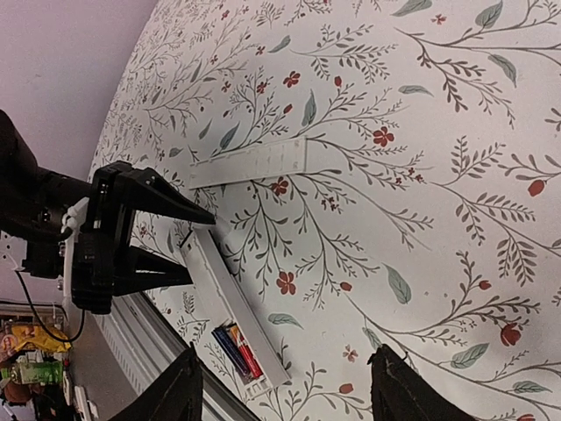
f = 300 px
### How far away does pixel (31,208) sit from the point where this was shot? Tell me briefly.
18.2 centimeters from the camera.

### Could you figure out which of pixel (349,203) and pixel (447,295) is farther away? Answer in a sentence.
Pixel (349,203) is the more distant one.

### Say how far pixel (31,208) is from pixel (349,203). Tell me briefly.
Roughly 24.5 centimeters in a straight line.

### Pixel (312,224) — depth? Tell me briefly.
20.9 centimeters or so.

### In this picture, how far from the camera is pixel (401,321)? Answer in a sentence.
The depth is 15.9 centimeters.

